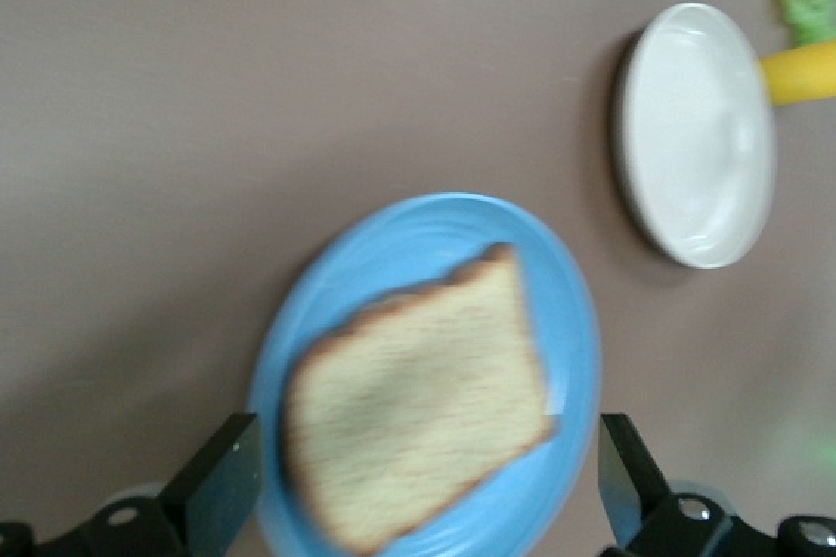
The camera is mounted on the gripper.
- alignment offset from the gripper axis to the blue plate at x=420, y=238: 15 mm left and 35 mm up
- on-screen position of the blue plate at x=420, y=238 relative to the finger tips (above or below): above
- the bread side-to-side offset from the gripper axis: 16 mm left
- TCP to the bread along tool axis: 102 mm
